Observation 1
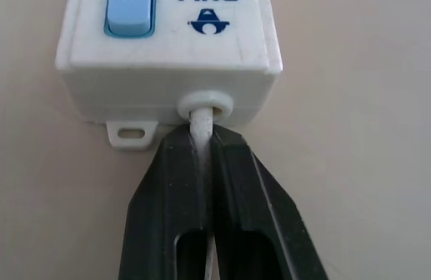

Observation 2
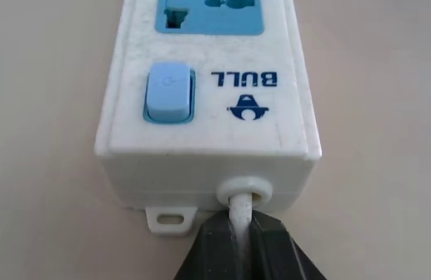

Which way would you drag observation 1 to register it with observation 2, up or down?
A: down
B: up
A
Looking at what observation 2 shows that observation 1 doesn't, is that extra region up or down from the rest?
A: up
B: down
A
